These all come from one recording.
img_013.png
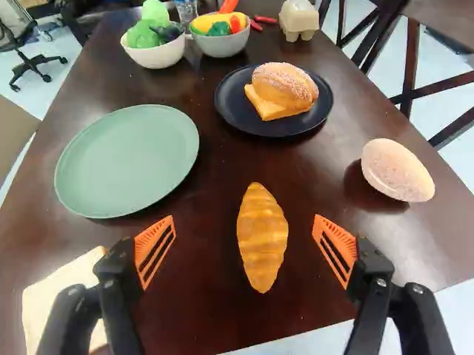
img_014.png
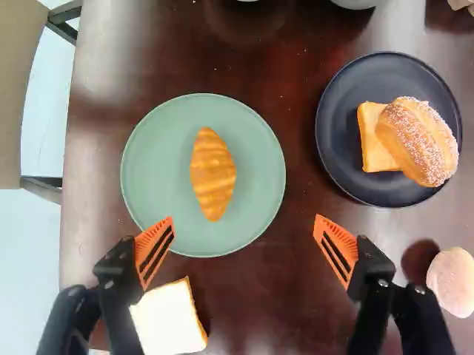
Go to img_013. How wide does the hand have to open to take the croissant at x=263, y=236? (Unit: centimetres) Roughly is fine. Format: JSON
{"estimate_cm": 6}
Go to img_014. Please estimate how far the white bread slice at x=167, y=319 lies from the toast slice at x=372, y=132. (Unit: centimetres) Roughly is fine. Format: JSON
{"estimate_cm": 43}
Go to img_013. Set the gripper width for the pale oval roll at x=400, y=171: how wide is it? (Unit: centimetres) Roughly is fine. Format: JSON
{"estimate_cm": 7}
